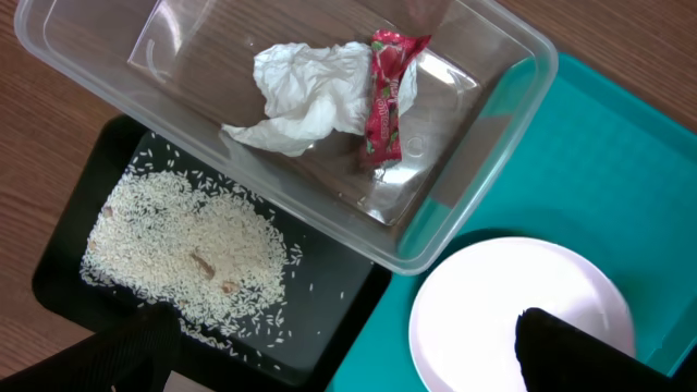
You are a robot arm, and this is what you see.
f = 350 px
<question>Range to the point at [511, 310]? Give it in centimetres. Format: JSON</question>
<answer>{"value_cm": 35.0}</answer>
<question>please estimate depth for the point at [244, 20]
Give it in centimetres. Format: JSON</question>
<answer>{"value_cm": 31.0}</answer>
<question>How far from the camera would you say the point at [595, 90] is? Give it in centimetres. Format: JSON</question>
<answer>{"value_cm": 32.2}</answer>
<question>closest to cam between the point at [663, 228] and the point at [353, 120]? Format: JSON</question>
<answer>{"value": "point at [353, 120]"}</answer>
